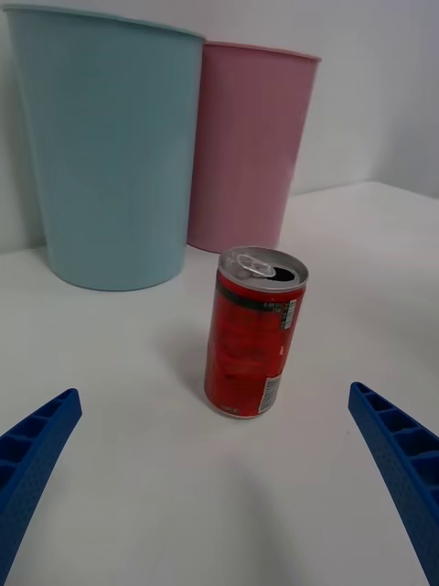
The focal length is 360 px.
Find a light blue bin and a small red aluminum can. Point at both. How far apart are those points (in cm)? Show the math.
Light blue bin: pixel (104, 151), depth ≈ 28.9 cm
Small red aluminum can: pixel (251, 333), depth ≈ 20.0 cm
Gap across the image ≈ 17.6 cm
Depth gap = 28.9 - 20.0 = 8.9 cm
Straight-line distance = sqrt(gap across the image^2 + depth gap^2) = sqrt(17.6^2 + 8.9^2) = 19.7 cm
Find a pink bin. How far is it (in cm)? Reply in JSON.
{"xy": [248, 146], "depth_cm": 38.6}
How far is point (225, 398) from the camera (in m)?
0.231
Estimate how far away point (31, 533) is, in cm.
16.8
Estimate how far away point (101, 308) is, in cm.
33.6
